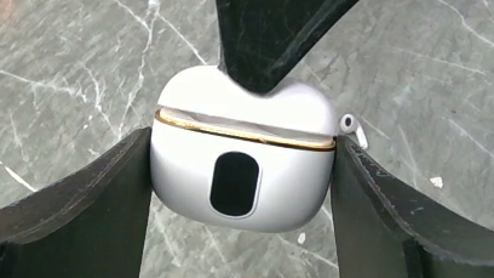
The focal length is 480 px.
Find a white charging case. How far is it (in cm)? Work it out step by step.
Location: (242, 164)
Edges: (152, 135), (332, 165)
Size in pixels = √((332 − 152)² + (165 − 135)²) = 182 px
Physical size ≈ 5.1 cm
Distance from the camera = focal length × physical size ÷ size in pixels = 480 × 5.1 ÷ 182 = 13.5 cm
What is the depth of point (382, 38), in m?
0.449
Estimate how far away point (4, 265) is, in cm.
6.1
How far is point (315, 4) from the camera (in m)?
0.111
